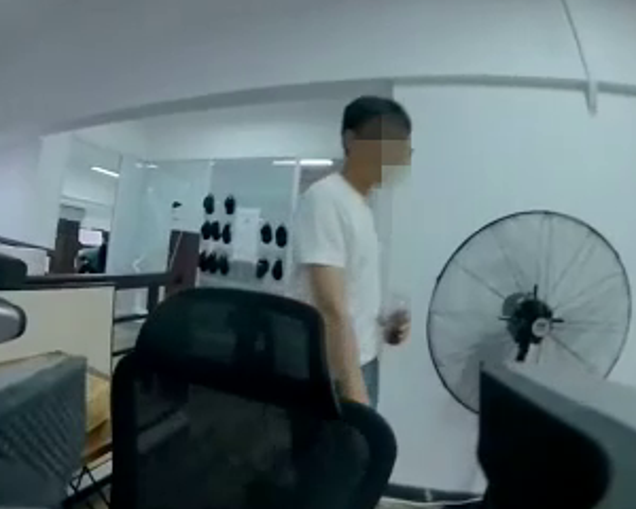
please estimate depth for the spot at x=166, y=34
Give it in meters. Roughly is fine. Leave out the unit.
1.9
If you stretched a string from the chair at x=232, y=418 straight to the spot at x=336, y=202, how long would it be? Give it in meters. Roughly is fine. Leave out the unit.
0.6
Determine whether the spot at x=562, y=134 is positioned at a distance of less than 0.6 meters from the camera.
No
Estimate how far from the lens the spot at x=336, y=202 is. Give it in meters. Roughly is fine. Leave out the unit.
0.9
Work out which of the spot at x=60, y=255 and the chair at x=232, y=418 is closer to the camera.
chair at x=232, y=418
